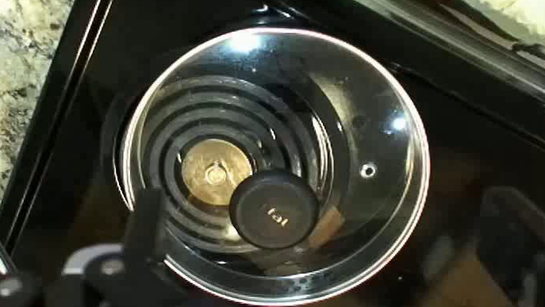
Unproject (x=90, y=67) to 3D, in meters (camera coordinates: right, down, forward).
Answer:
(-0.132, -0.062, 0.409)

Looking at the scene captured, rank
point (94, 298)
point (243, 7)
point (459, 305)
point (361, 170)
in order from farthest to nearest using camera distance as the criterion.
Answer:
point (459, 305), point (361, 170), point (243, 7), point (94, 298)

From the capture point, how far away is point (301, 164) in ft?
1.36

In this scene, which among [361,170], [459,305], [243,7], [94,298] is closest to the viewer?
[94,298]

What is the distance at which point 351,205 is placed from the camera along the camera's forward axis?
17.41 inches

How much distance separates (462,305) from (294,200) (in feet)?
0.70

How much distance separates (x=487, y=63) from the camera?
15.68 inches

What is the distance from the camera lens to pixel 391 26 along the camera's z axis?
383 mm

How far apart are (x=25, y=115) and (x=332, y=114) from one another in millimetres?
265

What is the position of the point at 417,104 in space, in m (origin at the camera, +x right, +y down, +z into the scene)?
(0.097, -0.033, 0.406)

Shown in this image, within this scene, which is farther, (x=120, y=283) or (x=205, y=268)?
(x=205, y=268)

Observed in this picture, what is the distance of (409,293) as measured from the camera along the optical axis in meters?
0.47

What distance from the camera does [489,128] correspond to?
410mm

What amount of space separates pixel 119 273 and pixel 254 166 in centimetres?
30.4

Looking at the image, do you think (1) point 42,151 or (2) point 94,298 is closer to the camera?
(2) point 94,298

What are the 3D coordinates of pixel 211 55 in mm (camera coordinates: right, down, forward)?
(-40, -64, 379)

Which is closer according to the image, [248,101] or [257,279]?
[248,101]

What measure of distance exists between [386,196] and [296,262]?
8.9 centimetres

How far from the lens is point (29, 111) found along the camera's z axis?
1.589 ft

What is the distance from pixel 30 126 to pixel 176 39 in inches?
5.33

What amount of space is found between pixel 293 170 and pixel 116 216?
0.15 meters

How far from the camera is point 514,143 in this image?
41.4cm

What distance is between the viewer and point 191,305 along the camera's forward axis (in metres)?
0.10
